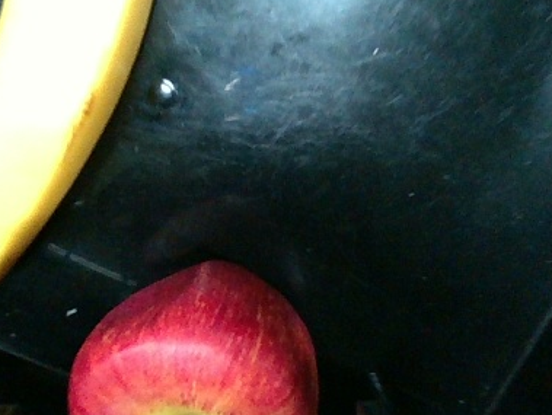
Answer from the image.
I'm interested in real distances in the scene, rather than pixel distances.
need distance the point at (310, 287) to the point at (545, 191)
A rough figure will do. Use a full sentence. The point at (545, 191) lies at a distance from the point at (310, 287) of about 0.08 m.
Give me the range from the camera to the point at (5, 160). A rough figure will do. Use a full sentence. Looking through the camera, the point at (5, 160) is about 0.15 m away.
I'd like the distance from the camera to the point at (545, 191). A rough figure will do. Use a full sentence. From the viewpoint of this photo, the point at (545, 191) is 0.19 m away.
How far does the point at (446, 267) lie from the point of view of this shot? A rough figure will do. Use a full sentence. The distance from the camera to the point at (446, 267) is 0.19 m.
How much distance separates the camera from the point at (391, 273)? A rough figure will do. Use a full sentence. In this image, the depth of the point at (391, 273) is roughly 0.19 m.
